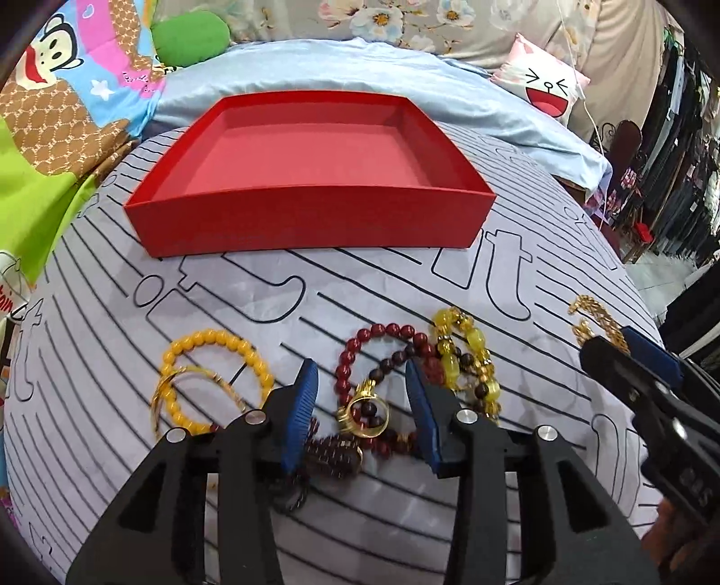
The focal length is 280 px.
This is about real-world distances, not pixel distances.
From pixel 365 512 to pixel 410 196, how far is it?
166 millimetres

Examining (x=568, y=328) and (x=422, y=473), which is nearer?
(x=422, y=473)

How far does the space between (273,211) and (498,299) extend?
15.6 centimetres

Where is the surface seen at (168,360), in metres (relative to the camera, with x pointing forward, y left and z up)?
(0.122, 0.106, -0.037)

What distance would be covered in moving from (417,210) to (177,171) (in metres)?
0.203

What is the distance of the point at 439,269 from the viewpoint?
183 mm

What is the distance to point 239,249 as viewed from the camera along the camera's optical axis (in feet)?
0.555

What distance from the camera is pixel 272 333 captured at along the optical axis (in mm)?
144

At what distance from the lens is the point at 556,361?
15.1 cm

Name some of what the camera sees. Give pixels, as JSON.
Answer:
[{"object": "dark red bead bracelet", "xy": [383, 355]}, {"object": "red tray", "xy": [311, 179]}]

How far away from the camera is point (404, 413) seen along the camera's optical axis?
128 millimetres

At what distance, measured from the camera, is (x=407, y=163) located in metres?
0.263

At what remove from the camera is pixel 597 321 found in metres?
0.175

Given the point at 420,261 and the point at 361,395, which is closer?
the point at 361,395

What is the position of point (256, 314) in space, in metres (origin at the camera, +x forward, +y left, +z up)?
(0.148, 0.058, -0.012)

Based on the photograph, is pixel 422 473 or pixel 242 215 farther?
pixel 242 215

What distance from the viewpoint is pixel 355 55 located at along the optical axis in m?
0.646

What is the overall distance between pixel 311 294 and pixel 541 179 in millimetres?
367
